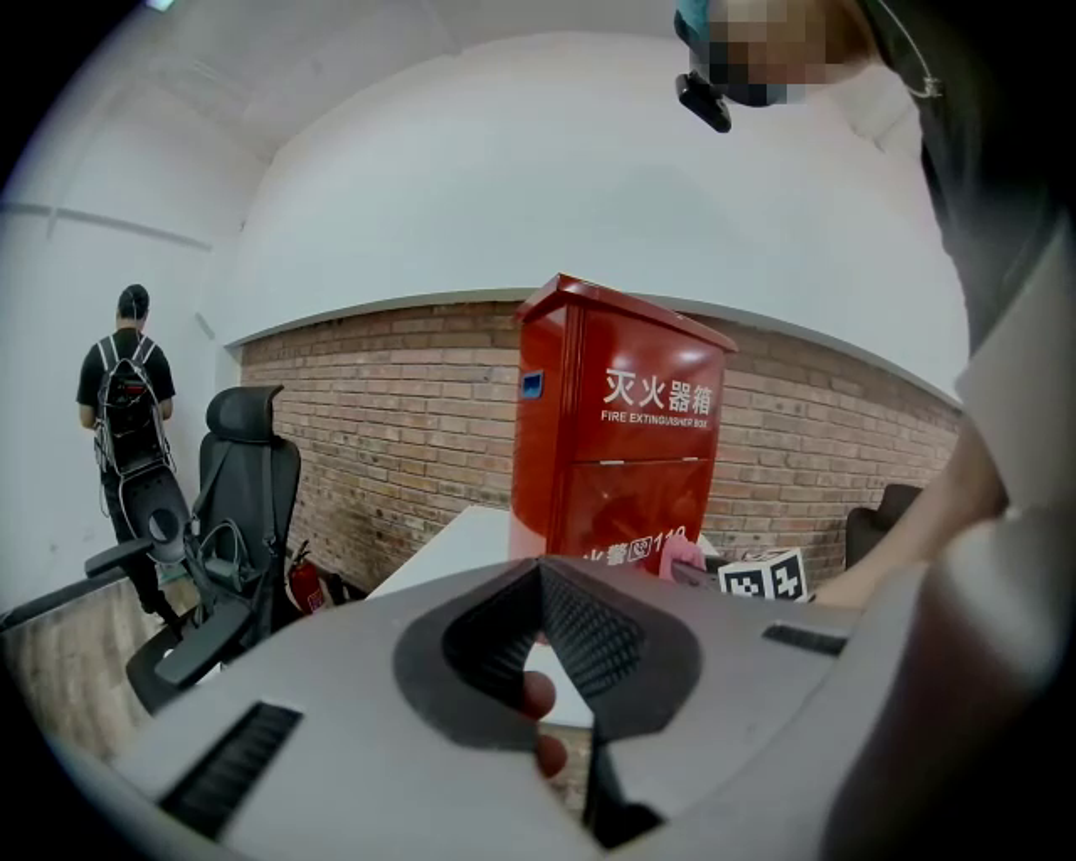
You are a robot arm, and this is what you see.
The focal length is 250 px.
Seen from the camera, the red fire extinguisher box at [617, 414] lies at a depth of 31.9 cm.
